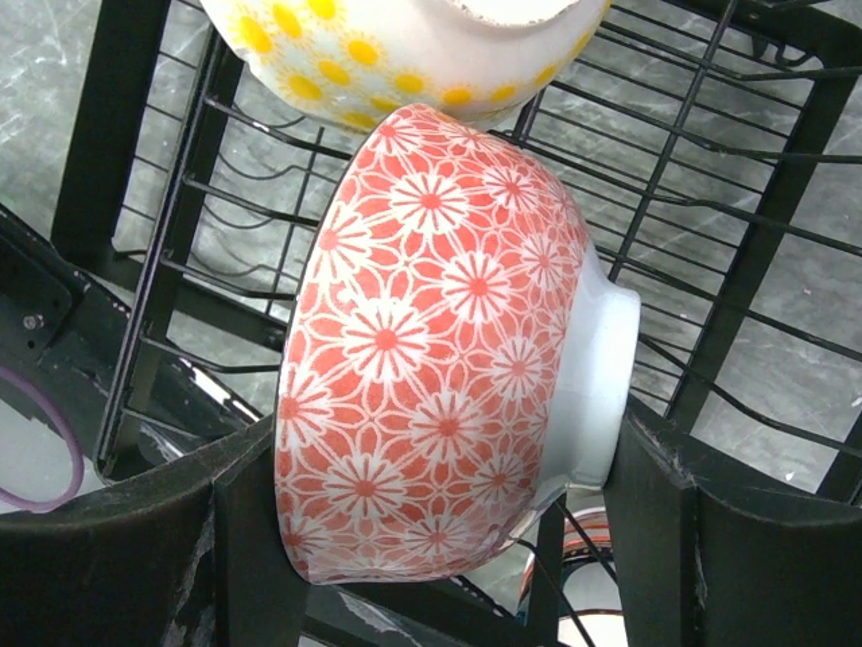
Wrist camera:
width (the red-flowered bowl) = 63 mm
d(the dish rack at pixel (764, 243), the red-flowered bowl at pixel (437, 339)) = 287 mm
